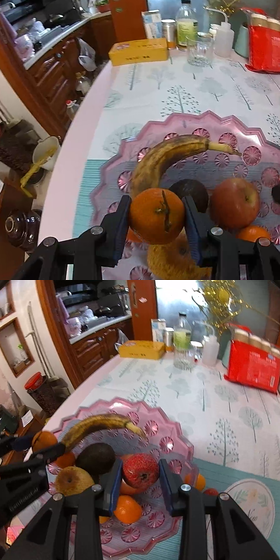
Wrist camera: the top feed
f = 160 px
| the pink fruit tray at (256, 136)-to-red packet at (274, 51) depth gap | 13.5 cm |
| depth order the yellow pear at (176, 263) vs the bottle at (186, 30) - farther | The bottle |
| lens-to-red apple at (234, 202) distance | 15.0 cm |
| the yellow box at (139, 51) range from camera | 45.6 cm |
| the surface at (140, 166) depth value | 18.3 cm |
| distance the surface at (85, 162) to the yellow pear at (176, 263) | 23.5 cm |
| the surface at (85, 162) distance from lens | 29.3 cm |
